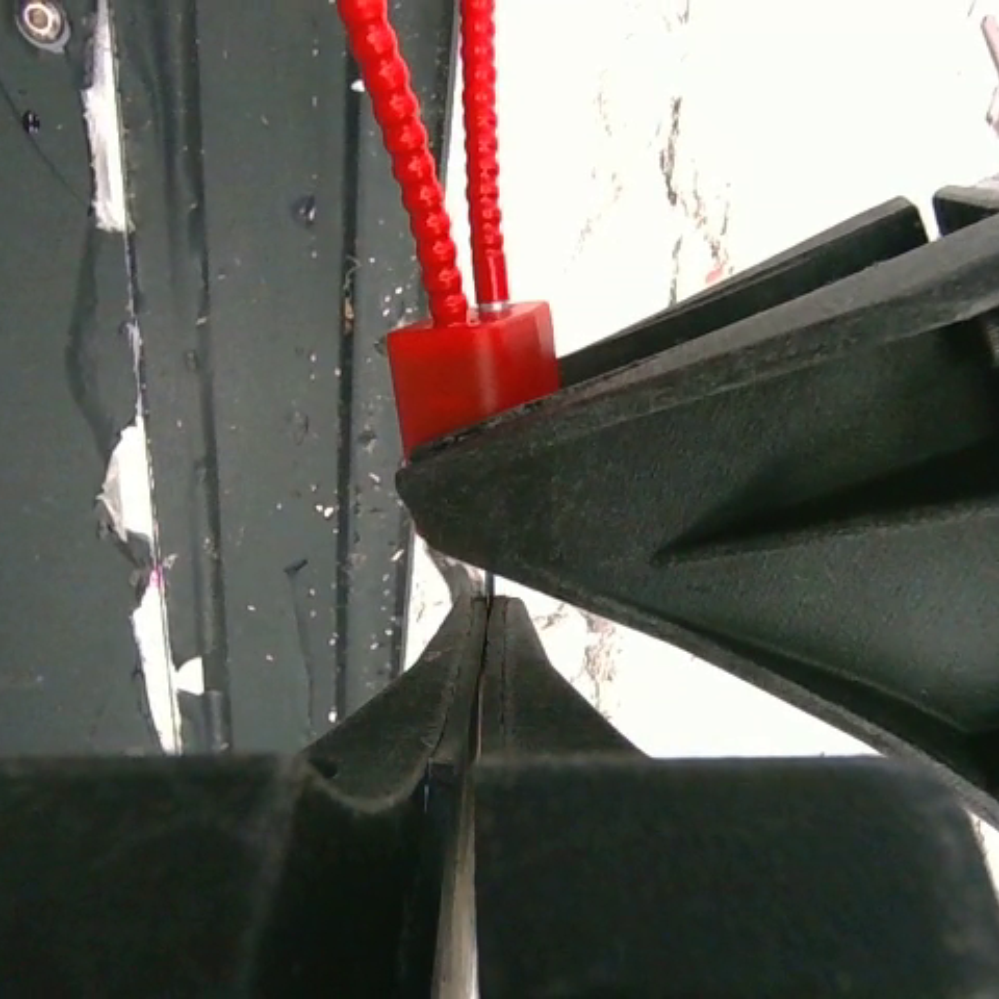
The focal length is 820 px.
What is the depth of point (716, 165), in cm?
25.3
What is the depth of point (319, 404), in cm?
26.4
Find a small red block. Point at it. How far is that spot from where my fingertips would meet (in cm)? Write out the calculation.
Where the fingertips would meet: pixel (492, 612), depth ≈ 14.9 cm
Small red block: pixel (467, 373), depth ≈ 11.0 cm
Forward = object depth − fingertip depth = 11.0 − 14.9 = -3.9 cm
Right of the fingertips ≈ -0.2 cm
Down from the fingertips ≈ -3.7 cm
Straight-line distance = √(forward² + right² + down²) = √((-3.9)² + (-0.2)² + (-3.7)²) = 5.4 cm
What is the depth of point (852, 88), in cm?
25.1
